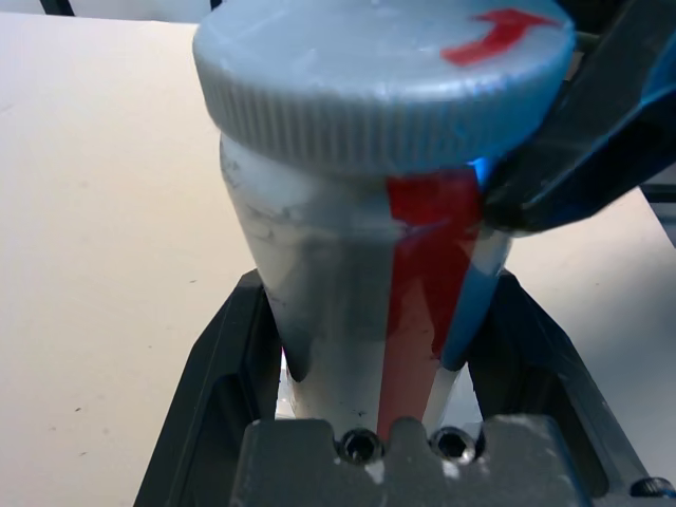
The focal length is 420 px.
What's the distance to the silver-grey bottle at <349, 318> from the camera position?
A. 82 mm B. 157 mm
A
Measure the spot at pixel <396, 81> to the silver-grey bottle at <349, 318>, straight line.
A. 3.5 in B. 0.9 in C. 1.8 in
C
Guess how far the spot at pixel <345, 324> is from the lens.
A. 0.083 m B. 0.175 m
A
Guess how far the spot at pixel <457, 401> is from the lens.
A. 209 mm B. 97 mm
A
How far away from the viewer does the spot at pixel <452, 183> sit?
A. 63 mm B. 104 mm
A
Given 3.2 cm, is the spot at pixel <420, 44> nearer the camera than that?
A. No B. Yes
A
